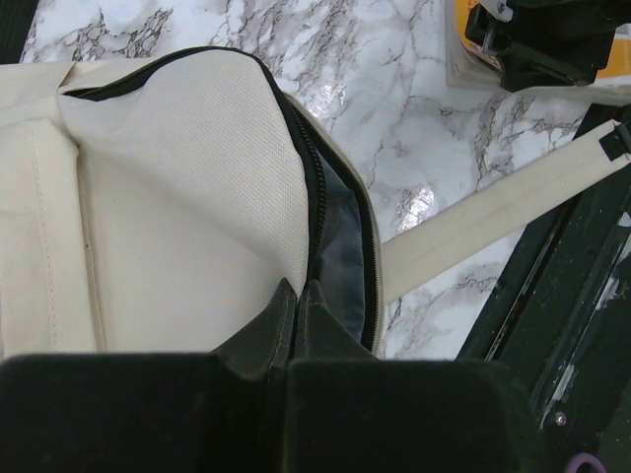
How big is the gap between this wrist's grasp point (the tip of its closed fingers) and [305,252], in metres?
0.03

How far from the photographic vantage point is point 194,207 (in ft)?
0.50

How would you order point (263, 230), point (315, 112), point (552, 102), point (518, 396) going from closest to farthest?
point (518, 396) < point (263, 230) < point (315, 112) < point (552, 102)

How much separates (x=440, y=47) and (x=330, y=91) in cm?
11.9

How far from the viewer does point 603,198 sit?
0.38 m

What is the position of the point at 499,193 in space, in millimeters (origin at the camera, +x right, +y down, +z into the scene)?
(170, -45, 361)

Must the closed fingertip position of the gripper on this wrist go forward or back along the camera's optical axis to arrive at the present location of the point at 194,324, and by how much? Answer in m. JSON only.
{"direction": "forward", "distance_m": 0.073}

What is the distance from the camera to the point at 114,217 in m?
0.23

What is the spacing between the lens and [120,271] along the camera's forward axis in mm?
233

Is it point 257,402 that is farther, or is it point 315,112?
point 315,112

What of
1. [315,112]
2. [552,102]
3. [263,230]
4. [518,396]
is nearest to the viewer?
[518,396]

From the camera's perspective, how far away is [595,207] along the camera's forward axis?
14.77 inches

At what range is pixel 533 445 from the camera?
30 millimetres

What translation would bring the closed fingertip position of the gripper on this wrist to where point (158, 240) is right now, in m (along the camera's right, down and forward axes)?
(-0.089, -0.019, 0.080)

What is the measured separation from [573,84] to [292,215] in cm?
27.9

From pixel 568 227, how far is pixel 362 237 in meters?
0.23

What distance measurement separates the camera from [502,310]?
0.35 meters

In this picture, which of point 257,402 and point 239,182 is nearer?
point 257,402

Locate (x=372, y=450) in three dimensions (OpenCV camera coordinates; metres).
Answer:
(0.004, 0.016, 0.029)

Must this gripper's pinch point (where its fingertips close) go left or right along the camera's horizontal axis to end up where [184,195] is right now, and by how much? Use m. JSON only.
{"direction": "left", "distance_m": 0.046}

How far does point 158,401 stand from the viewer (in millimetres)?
32

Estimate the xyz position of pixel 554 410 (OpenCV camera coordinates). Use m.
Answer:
(0.214, 0.153, 0.345)

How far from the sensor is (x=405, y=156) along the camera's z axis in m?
0.35

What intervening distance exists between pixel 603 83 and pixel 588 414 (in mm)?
305

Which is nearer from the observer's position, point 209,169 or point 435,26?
point 209,169

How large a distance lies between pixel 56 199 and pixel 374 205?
235 millimetres

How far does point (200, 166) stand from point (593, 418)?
0.41 m
